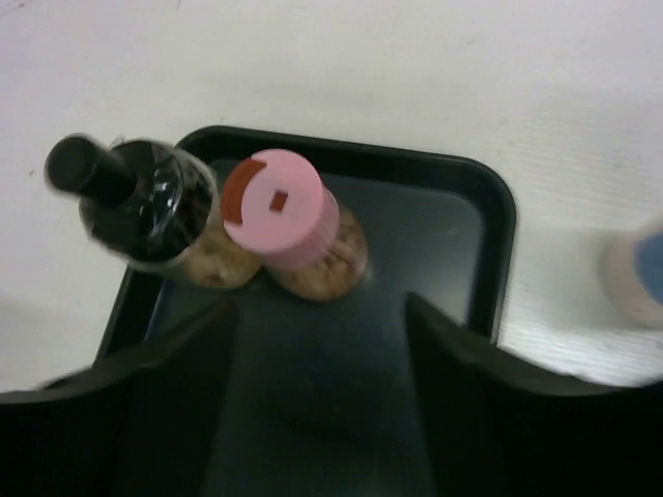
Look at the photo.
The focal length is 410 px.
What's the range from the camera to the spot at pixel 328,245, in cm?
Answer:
19.8 centimetres
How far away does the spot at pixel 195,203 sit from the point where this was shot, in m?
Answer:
0.191 metres
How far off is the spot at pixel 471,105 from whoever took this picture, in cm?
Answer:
28.4 centimetres
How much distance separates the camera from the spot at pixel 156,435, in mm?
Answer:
83 millimetres
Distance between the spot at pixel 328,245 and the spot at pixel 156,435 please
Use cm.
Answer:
12.7 centimetres
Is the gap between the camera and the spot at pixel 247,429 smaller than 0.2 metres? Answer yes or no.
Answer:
No
